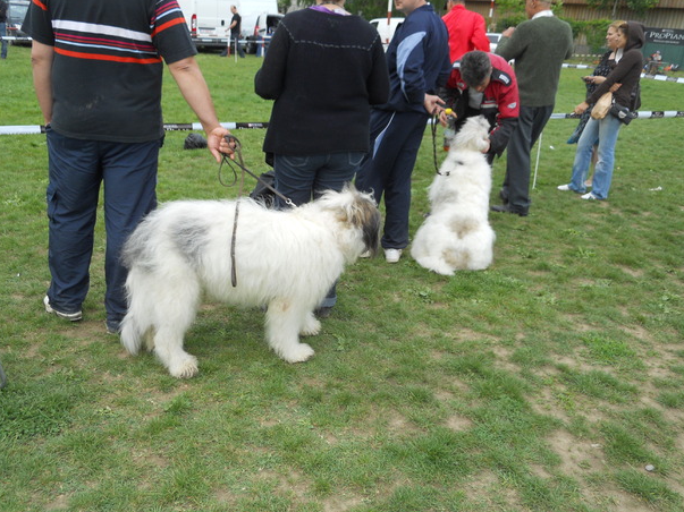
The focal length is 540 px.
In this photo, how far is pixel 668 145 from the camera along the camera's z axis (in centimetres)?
1067

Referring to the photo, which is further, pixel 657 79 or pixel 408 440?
pixel 657 79

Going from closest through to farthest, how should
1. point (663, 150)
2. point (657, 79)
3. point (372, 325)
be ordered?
point (372, 325), point (663, 150), point (657, 79)

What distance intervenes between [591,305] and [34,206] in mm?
5254

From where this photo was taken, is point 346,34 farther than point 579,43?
No

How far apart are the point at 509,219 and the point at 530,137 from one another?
3.16ft

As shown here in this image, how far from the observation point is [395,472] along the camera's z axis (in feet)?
8.40

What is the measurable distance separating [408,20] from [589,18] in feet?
133

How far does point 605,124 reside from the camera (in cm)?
671

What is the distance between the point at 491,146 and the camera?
5.28 metres

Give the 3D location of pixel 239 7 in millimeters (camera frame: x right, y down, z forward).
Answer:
(-4863, -11839, 25605)

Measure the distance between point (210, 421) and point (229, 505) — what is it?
0.56 m

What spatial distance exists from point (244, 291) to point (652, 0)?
40579 mm

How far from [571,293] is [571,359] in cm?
110

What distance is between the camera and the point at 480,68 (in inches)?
198

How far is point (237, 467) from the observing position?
2518 mm

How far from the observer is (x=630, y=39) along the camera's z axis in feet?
20.9

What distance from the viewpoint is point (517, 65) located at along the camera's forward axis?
6.19 meters

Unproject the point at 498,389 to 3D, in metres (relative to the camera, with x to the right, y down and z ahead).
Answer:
(0.92, 0.79, 3.22)

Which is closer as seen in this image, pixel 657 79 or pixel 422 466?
pixel 422 466

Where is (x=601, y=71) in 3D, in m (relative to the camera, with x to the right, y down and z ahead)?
(3.37, -2.39, 7.10)

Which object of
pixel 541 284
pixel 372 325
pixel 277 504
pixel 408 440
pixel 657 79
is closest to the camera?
pixel 277 504

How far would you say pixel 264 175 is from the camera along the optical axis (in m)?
4.11
